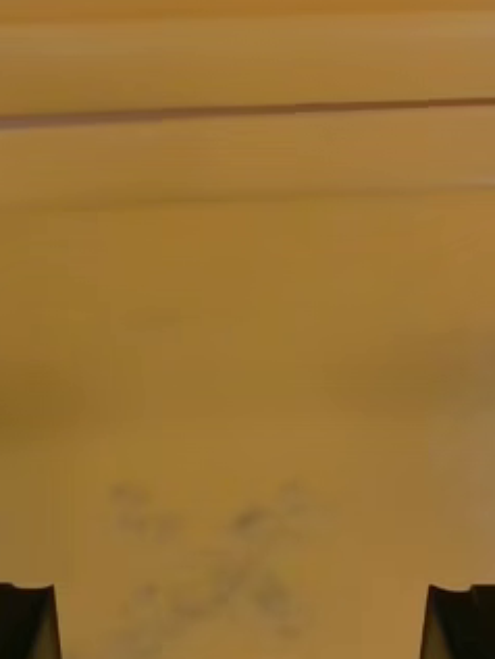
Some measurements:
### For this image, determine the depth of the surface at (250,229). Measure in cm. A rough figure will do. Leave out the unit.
21

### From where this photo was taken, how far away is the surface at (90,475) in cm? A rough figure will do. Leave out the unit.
24

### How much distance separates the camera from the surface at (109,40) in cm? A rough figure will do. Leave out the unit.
13

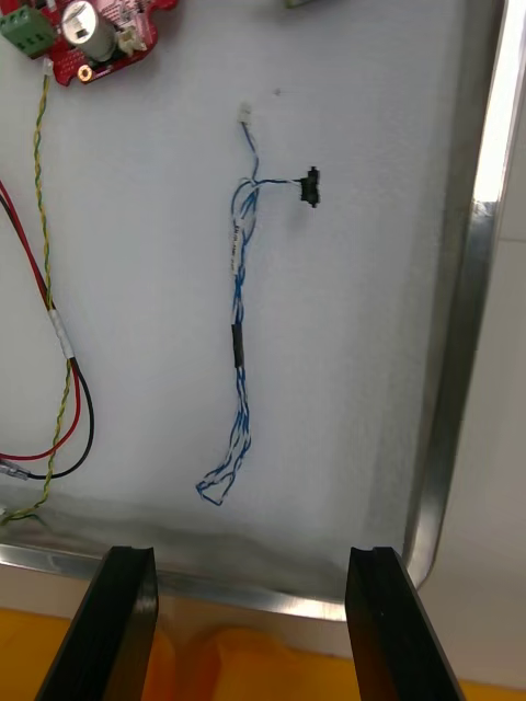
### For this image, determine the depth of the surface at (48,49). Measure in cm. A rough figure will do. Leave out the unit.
19

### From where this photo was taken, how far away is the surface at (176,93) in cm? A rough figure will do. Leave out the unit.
19

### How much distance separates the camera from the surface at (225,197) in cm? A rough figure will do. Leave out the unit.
19

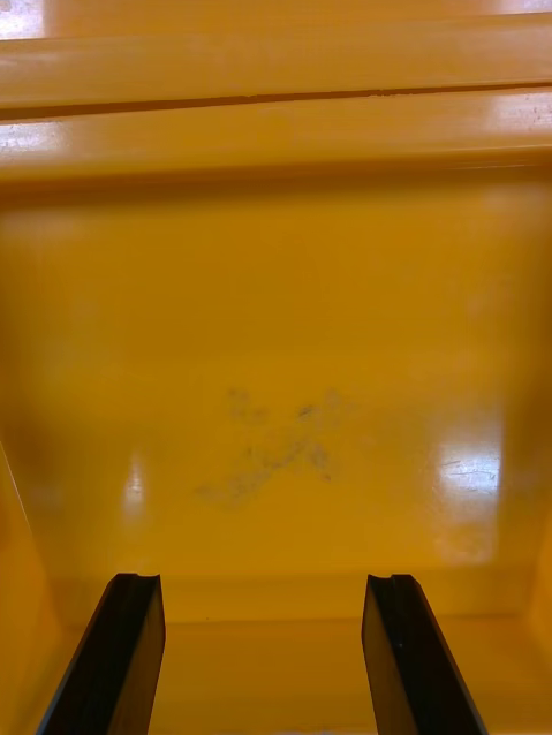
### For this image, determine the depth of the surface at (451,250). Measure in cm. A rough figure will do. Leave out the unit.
20

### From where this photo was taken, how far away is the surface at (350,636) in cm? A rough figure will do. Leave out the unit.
28

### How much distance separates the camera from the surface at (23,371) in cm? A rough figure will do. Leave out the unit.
22

